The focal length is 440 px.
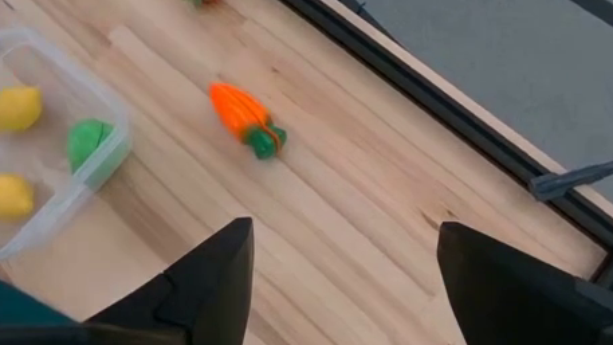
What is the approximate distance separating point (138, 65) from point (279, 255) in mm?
251

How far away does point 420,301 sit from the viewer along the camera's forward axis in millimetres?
386

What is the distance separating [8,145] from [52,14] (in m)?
0.157

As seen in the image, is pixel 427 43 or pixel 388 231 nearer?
pixel 388 231

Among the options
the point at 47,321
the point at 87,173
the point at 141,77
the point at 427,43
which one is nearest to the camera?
the point at 87,173

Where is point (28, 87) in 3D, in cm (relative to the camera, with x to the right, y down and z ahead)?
(-27.2, -8.3, 42.0)

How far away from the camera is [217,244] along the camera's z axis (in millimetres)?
90

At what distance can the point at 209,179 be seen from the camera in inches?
16.62

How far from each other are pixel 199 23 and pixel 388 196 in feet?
0.895

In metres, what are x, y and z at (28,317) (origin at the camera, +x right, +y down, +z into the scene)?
(-0.251, 0.131, 0.391)

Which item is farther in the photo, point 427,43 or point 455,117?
point 427,43

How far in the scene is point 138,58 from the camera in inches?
18.15

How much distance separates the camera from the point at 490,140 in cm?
41.0

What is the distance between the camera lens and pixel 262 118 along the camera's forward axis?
402 mm

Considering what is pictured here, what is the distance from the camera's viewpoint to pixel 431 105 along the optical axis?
423mm

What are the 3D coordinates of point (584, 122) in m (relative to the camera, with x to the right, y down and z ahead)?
(0.807, -0.145, 1.275)

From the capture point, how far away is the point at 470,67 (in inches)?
52.50

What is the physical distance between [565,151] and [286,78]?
1.111 m

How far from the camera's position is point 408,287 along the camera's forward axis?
38.9 centimetres

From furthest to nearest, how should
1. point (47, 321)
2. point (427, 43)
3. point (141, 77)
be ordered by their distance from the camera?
1. point (427, 43)
2. point (141, 77)
3. point (47, 321)

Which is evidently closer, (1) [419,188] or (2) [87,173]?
(2) [87,173]

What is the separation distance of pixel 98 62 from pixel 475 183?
15.94 inches

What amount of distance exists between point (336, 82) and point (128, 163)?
0.729ft
